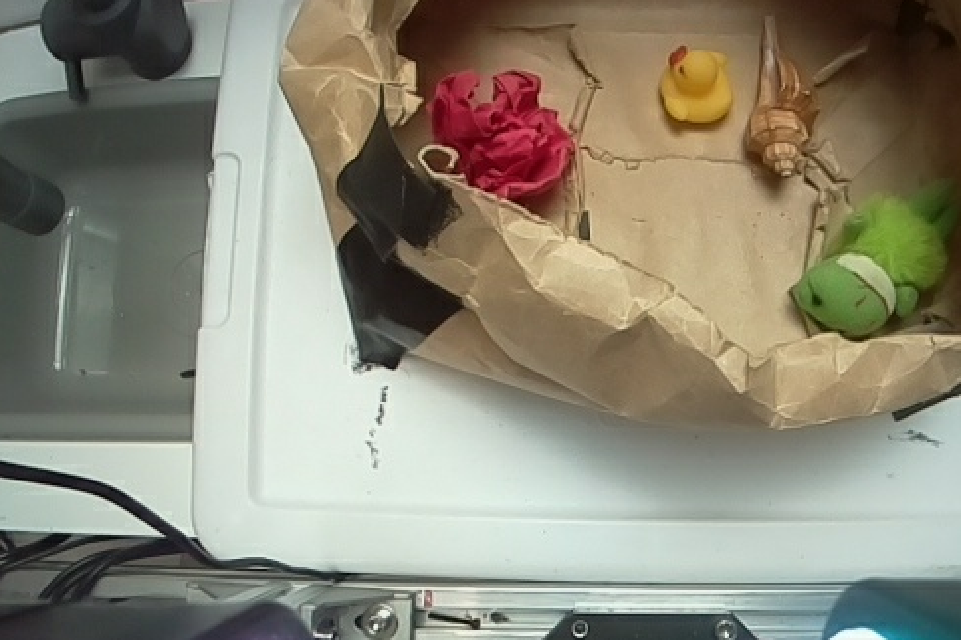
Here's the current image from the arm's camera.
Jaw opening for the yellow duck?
The yellow duck: about 3.1 centimetres.
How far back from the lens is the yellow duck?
The depth is 28.8 centimetres.
